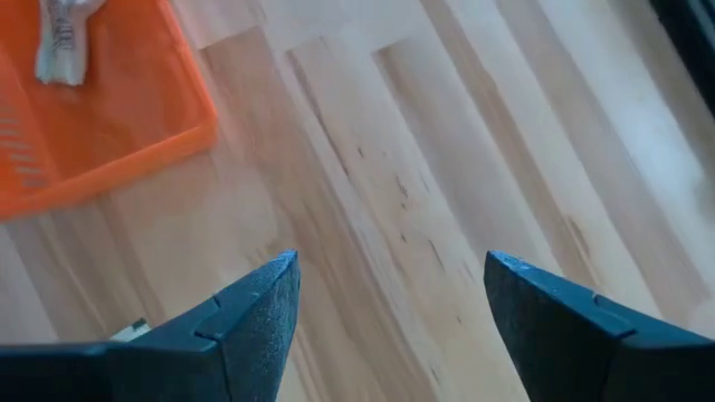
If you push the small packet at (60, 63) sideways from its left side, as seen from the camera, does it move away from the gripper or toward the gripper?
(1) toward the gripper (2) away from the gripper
1
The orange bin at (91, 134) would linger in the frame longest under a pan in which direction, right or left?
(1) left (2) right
1
